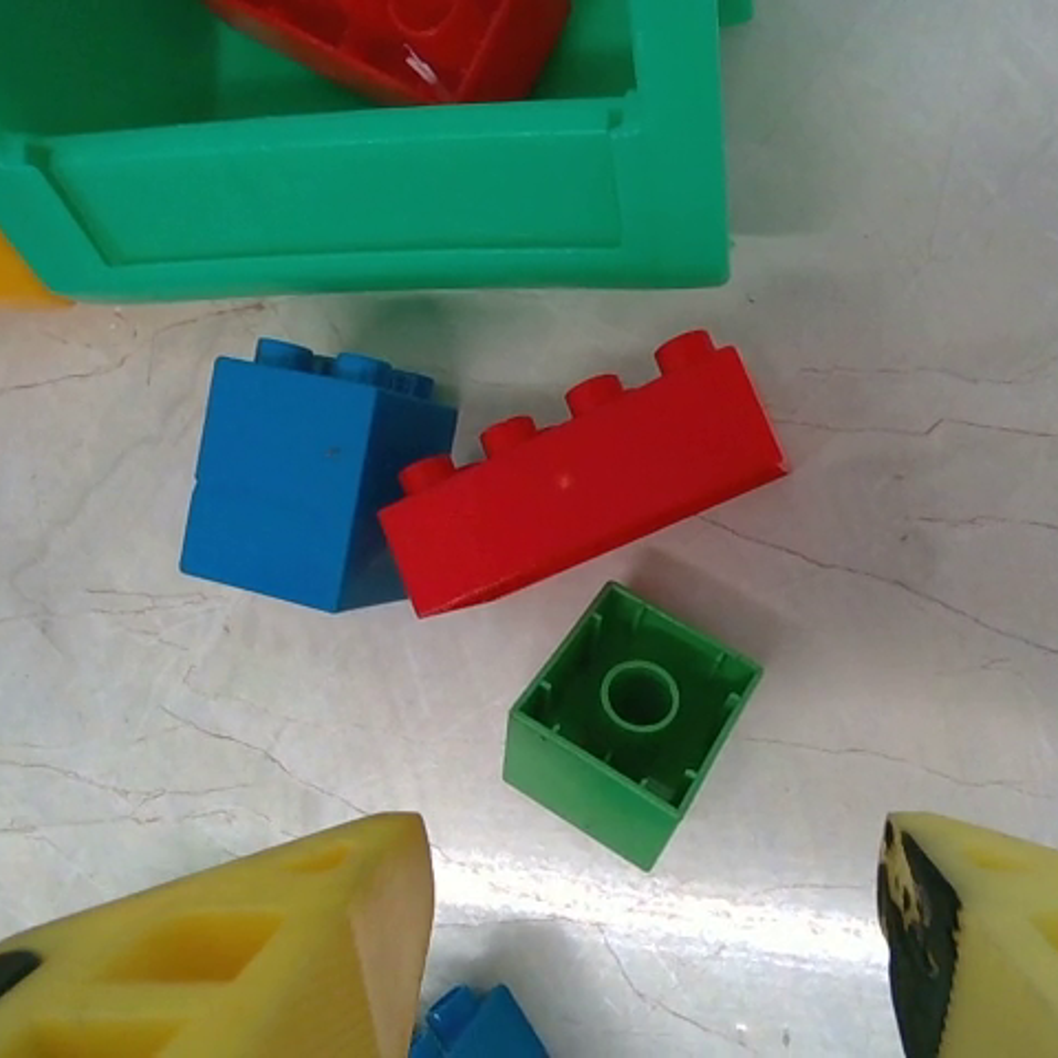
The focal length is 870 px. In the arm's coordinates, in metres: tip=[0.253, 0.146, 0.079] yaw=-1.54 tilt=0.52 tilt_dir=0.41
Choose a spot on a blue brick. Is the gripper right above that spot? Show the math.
Blue brick: pixel (309, 472)
Going straight down, the gripper lands at: (712, 758)
Error right in the image ~ -0.065 m
Error up in the image ~ 0.047 m
Image right, in the arm's axes = (cos(yaw), sin(yaw)) = (cos(-1.54), sin(-1.54)) = (0.031, -1.000)
Image up, in the arm's axes = (-sin(yaw), cos(yaw)) = (1.000, 0.031)
Move = error right * image right + error up * image up = -0.065 * (0.031, -1.000) + 0.047 * (1.000, 0.031) = (0.045, 0.066) m
Goal = tip + move = (0.253, 0.146) + (0.045, 0.066) = (0.298, 0.212) m
Length of the move = sqrt(0.045**2 + 0.066**2) = 0.080 m
Lined up (within 0.02 m)? 0.080 >= 0.02, so no
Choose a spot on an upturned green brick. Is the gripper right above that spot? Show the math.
Upturned green brick: pixel (633, 719)
Going straight down, the gripper lands at: (712, 758)
Error right in the image ~ -0.015 m
Error up in the image ~ 0.003 m
Image right, in the arm's axes = (cos(yaw), sin(yaw)) = (cos(-1.54), sin(-1.54)) = (0.031, -1.000)
Image up, in the arm's axes = (-sin(yaw), cos(yaw)) = (1.000, 0.031)
Move = error right * image right + error up * image up = -0.015 * (0.031, -1.000) + 0.003 * (1.000, 0.031) = (0.003, 0.015) m
Goal = tip + move = (0.253, 0.146) + (0.003, 0.015) = (0.256, 0.161) m
Length of the move = sqrt(0.003**2 + 0.015**2) = 0.015 m
Lined up (within 0.02 m)? 0.015 < 0.02, so yes
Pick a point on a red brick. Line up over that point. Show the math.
Red brick: pixel (587, 472)
Going straight down, the gripper lands at: (712, 758)
Error right in the image ~ -0.017 m
Error up in the image ~ 0.046 m
Image right, in the arm's axes = (cos(yaw), sin(yaw)) = (cos(-1.54), sin(-1.54)) = (0.031, -1.000)
Image up, in the arm's axes = (-sin(yaw), cos(yaw)) = (1.000, 0.031)
Move = error right * image right + error up * image up = -0.017 * (0.031, -1.000) + 0.046 * (1.000, 0.031) = (0.045, 0.018) m
Goal = tip + move = (0.253, 0.146) + (0.045, 0.018) = (0.298, 0.164) m
Length of the move = sqrt(0.045**2 + 0.018**2) = 0.048 m
Lined up to begin with (within 0.02 m)? 0.048 >= 0.02, so no
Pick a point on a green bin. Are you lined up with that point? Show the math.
Green bin: pixel (389, 186)
Going straight down, the gripper lands at: (712, 758)
Error right in the image ~ -0.044 m
Error up in the image ~ 0.088 m
Image right, in the arm's axes = (cos(yaw), sin(yaw)) = (cos(-1.54), sin(-1.54)) = (0.031, -1.000)
Image up, in the arm's axes = (-sin(yaw), cos(yaw)) = (1.000, 0.031)
Move = error right * image right + error up * image up = -0.044 * (0.031, -1.000) + 0.088 * (1.000, 0.031) = (0.087, 0.047) m
Goal = tip + move = (0.253, 0.146) + (0.087, 0.047) = (0.340, 0.193) m
Length of the move = sqrt(0.087**2 + 0.047**2) = 0.099 m
Lined up (within 0.02 m)? 0.099 >= 0.02, so no
